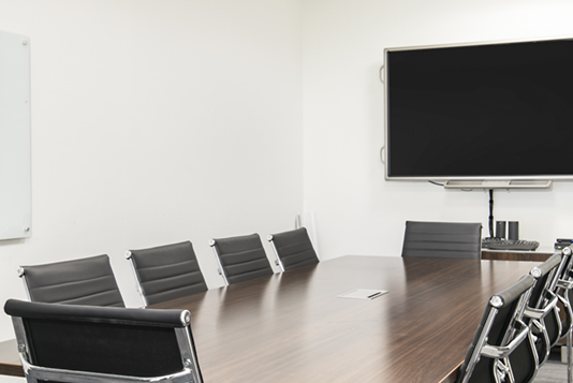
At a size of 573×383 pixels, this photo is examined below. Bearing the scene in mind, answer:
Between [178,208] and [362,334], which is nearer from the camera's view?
[362,334]

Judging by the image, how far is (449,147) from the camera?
627 centimetres

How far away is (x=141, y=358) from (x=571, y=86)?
192 inches

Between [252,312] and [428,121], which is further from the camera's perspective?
[428,121]

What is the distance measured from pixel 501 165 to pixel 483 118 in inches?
15.2

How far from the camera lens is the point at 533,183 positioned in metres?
6.05

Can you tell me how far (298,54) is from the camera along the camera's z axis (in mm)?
6934

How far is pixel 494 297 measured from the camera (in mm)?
2019

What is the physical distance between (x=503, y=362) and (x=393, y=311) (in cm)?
71

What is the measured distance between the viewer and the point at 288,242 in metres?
4.57

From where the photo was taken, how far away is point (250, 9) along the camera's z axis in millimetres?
6088

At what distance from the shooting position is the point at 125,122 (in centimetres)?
461

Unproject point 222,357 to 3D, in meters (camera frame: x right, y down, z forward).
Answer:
(-0.18, 0.48, 2.28)

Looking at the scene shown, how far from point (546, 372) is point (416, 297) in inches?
89.4

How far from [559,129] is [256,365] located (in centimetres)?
440

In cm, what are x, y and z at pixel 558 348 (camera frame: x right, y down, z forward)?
(193, 112, 575)

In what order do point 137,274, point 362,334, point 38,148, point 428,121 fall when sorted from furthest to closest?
point 428,121 → point 38,148 → point 137,274 → point 362,334

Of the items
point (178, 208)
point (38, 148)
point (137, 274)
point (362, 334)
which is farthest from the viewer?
point (178, 208)

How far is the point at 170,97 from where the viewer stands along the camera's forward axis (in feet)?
16.6

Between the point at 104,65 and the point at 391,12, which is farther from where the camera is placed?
the point at 391,12

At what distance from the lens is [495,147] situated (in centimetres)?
614

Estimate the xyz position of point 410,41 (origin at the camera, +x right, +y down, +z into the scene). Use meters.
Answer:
(1.01, -1.23, 6.58)

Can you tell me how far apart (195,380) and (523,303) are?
108 cm
